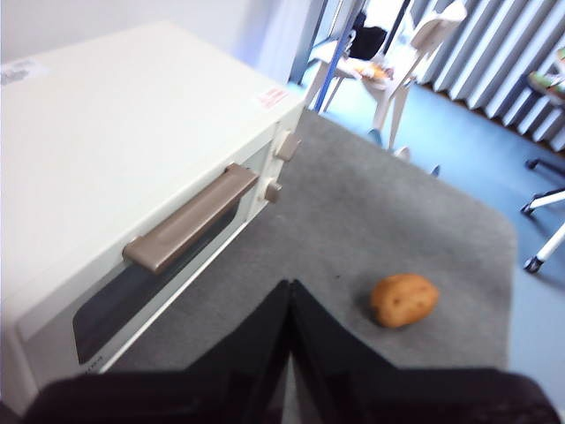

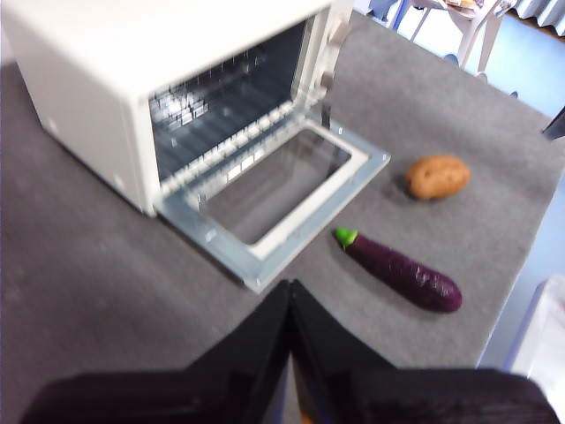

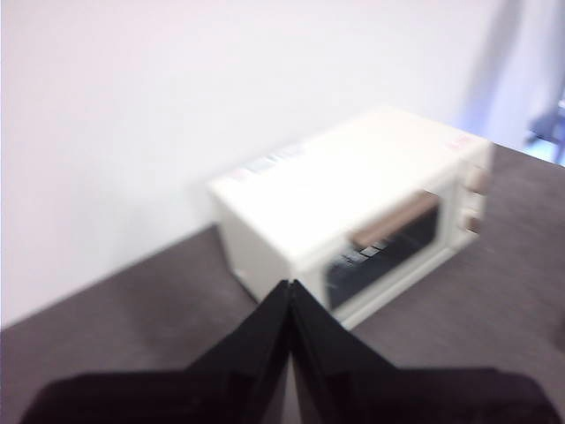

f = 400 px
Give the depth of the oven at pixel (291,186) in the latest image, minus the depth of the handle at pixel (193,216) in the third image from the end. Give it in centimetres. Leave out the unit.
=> 23.2
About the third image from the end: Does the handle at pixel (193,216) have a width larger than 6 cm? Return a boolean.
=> False
